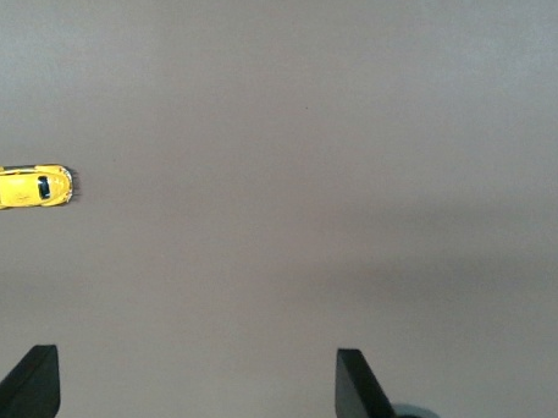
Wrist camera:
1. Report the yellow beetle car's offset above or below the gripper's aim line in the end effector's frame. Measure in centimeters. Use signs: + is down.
-2.1
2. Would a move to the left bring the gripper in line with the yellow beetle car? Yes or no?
yes
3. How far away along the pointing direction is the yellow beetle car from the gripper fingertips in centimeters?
35.1
